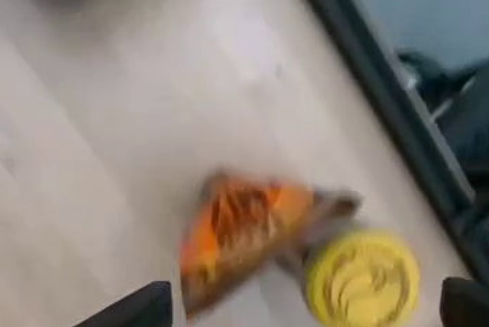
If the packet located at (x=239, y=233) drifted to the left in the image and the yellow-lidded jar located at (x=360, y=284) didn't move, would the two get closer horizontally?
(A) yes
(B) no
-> (B)
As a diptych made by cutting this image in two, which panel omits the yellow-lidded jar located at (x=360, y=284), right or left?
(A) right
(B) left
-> (B)
